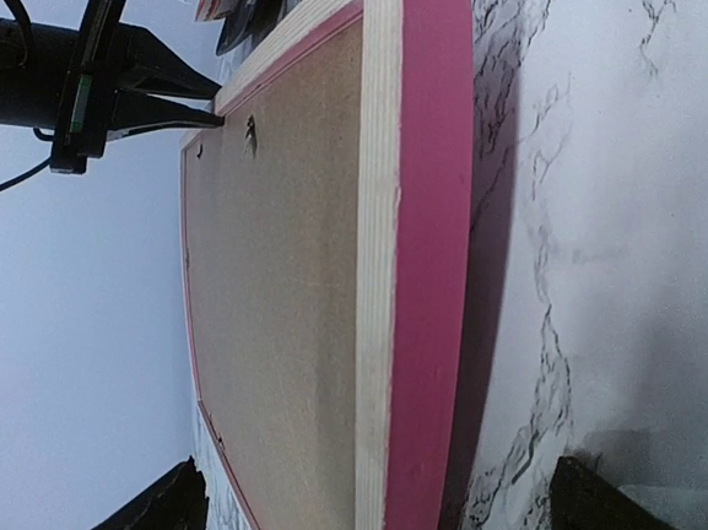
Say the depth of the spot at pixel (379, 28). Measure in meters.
0.080 m.

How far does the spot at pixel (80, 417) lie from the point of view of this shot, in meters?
0.613 m.

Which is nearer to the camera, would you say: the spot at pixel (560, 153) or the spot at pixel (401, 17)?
The spot at pixel (401, 17).

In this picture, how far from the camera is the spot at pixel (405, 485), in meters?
0.092 m.

